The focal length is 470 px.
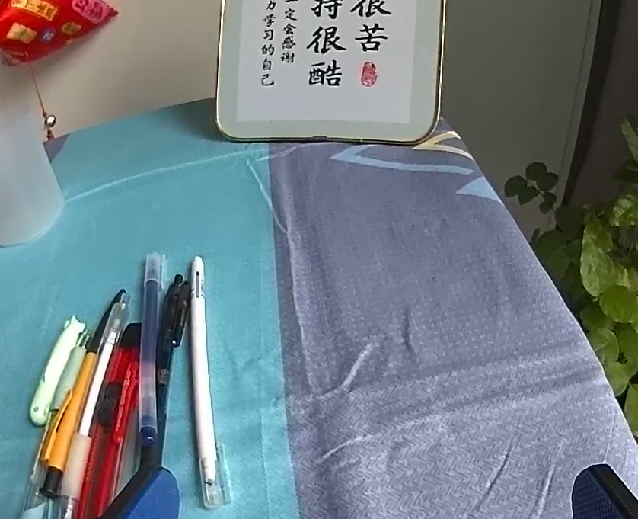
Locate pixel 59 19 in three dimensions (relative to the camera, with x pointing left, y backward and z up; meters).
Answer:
(0.373, -0.532, 0.352)

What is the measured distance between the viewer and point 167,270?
0.932 feet

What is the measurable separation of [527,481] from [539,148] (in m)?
0.799

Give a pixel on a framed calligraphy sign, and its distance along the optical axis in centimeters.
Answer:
[332, 17], 36.1 centimeters

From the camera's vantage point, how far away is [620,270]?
0.402 meters

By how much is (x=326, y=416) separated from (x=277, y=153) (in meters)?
0.245

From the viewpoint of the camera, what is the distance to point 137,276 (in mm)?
284

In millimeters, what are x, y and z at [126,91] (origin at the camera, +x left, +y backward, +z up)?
(323, -702, 285)

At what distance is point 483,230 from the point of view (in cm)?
27.9

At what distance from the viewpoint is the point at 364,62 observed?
1.193 feet

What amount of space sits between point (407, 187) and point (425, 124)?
0.075 metres

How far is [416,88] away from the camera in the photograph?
35.9 cm

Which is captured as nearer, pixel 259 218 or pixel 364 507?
pixel 364 507

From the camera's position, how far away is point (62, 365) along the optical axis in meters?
0.221

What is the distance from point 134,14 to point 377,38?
0.473 m

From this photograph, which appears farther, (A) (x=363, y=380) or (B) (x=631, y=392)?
(B) (x=631, y=392)

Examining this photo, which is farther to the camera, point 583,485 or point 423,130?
point 423,130

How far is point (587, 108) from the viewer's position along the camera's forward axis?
29.94 inches

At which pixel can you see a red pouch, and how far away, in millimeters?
(42, 1), 491 millimeters
